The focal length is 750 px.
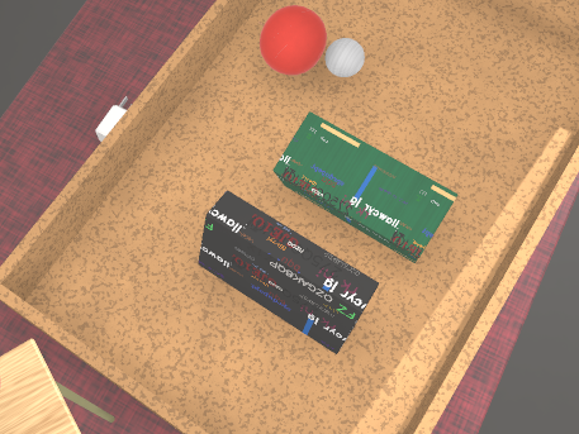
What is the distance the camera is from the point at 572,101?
2.780ft

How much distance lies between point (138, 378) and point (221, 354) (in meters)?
0.083

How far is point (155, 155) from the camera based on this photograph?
31.76 inches

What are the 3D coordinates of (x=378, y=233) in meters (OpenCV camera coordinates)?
(0.080, 0.015, 0.696)

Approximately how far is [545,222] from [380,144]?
18.9 centimetres

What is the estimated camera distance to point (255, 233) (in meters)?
0.680

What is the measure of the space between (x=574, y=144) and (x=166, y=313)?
17.39 inches

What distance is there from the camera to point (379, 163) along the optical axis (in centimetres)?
69.9

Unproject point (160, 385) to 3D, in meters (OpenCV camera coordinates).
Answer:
(-0.125, 0.163, 0.720)

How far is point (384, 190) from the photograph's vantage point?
2.281 feet

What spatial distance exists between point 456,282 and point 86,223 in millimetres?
383

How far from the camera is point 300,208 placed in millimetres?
791

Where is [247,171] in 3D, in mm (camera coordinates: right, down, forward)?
(-45, -49, 804)

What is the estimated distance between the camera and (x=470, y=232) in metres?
0.789

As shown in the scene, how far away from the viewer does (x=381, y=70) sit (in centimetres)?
85.4

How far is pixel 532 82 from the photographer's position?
2.803ft
